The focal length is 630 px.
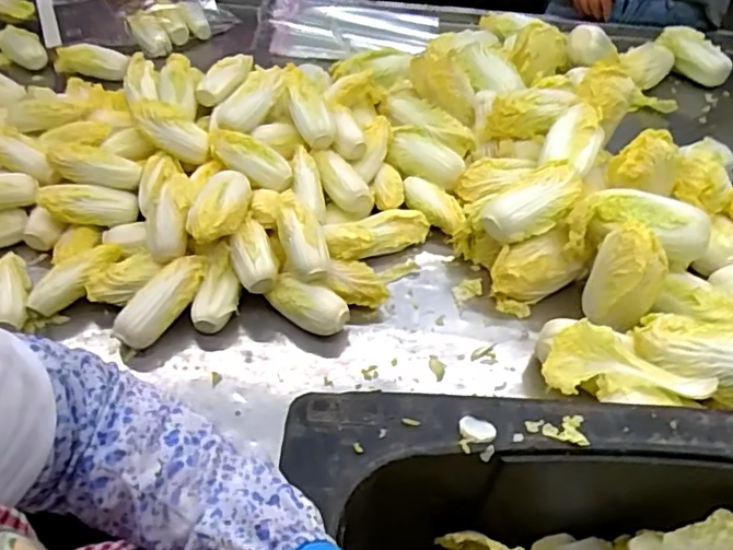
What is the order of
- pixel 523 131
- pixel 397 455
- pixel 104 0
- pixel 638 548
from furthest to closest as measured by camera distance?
pixel 104 0, pixel 523 131, pixel 638 548, pixel 397 455

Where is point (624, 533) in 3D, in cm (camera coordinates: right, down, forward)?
(22.1, 22.1, 53.9)

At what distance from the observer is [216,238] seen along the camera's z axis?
72.7 cm

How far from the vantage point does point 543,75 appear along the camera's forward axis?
1.001 m

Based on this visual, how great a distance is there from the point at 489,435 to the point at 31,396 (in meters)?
0.311

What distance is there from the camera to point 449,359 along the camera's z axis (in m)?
0.714

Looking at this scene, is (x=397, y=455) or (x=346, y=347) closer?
(x=397, y=455)

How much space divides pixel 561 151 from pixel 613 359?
1.060 feet

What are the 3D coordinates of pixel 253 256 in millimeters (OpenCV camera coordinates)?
(-129, -21, 716)

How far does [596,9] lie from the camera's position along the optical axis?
50.70 inches

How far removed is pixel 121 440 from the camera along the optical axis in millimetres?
355

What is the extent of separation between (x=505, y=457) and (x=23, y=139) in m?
0.720

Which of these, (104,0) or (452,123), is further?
(104,0)

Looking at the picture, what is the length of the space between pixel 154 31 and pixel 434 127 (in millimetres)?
587

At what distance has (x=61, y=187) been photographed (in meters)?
0.770

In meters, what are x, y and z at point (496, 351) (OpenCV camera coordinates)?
(0.150, 0.089, 0.726)

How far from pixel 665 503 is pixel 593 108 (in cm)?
53.4

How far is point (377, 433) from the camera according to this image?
1.548ft

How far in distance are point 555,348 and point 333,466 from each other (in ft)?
1.035

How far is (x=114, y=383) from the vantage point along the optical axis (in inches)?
14.96

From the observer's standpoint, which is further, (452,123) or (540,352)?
(452,123)

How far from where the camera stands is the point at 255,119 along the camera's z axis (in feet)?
2.784

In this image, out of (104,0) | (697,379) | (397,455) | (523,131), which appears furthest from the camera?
(104,0)
